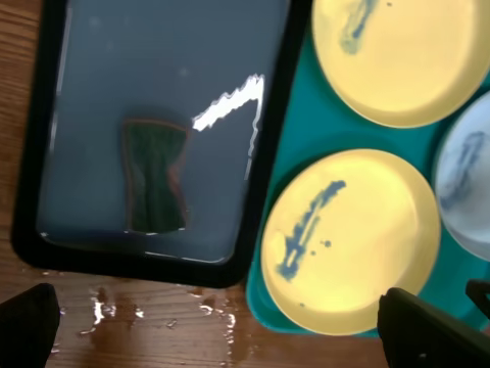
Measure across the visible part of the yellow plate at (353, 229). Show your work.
Real span ≈ 19.3 cm
Opposite edges: (274, 301), (424, 180)
Apparent span = √((424 - 274)² + (301 - 180)²) = 193 px
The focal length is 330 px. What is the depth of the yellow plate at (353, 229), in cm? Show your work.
Distance from the camera = focal length × real span / apparent span = 330 × 19.3 / 193 = 33.0 cm
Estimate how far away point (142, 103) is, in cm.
27.6
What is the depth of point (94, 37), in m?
0.261
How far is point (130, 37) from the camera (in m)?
0.265
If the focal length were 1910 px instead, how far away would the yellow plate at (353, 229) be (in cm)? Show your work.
Distance from the camera = focal length × real span / apparent span = 1910 × 19.3 / 193 = 191.0 cm
